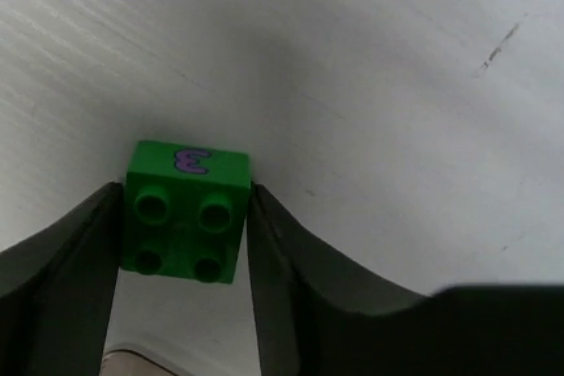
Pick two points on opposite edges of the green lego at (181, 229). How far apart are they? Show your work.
Physical size ~ 3.5 cm
Opposite edges: (175, 276), (193, 148)
Apparent size = sqrt((193 - 175)**2 + (276 - 148)**2) = 129 px
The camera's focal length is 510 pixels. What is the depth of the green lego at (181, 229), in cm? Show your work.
Distance = focal length * physical size / apparent size = 510 * 3.5 / 129 = 13.8 cm
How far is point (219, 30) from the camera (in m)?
0.13
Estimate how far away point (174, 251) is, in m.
0.14
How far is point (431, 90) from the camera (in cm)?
13.5
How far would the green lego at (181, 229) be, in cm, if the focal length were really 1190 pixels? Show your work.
Distance = focal length * physical size / apparent size = 1190 * 3.5 / 129 = 32.3 cm
